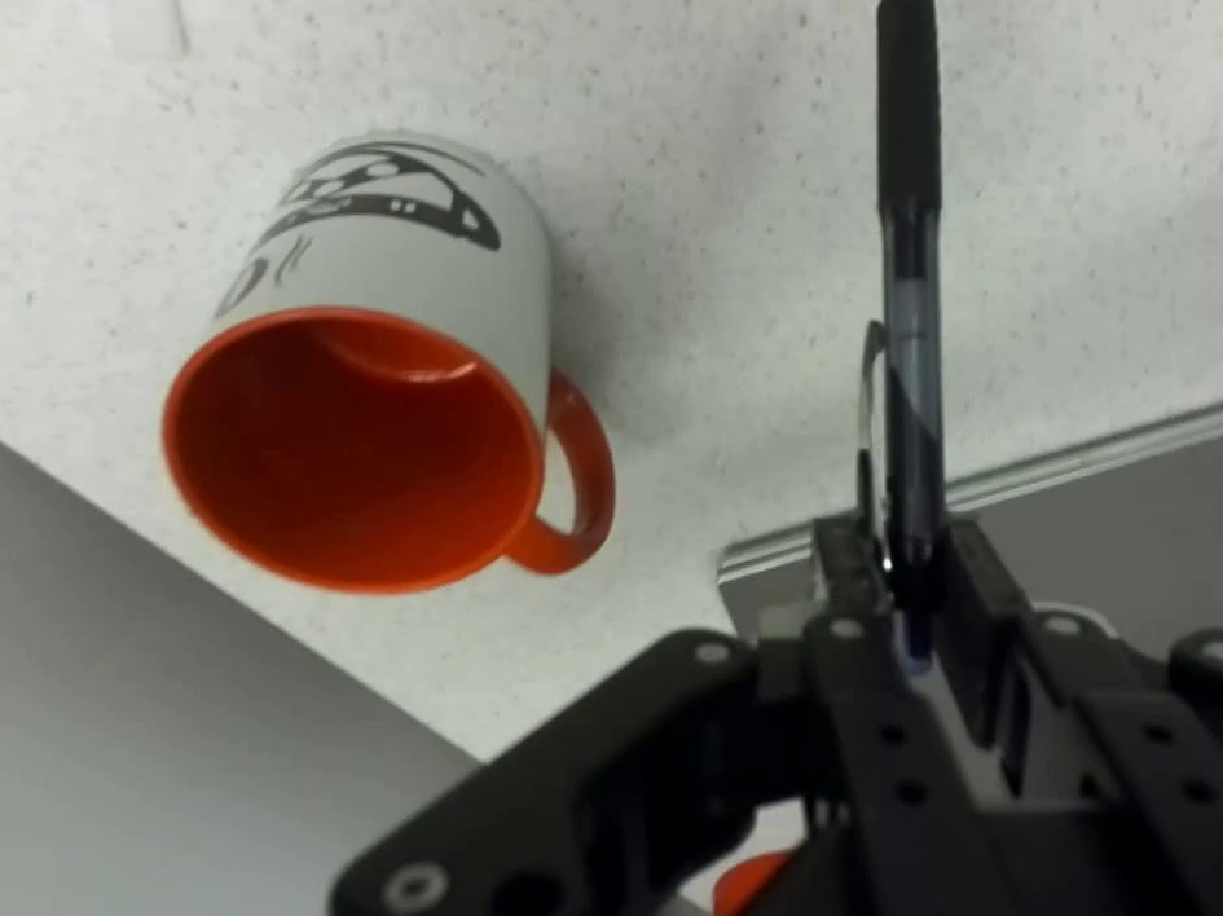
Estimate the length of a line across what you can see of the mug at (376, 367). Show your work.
Actual span ≈ 12.2 cm
Opposite edges: (349, 140), (404, 590)
Span in the image = √((404 − 349)² + (590 − 140)²) = 453 px
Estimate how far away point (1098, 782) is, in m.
0.095
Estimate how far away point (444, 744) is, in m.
0.494
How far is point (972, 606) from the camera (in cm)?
14.1
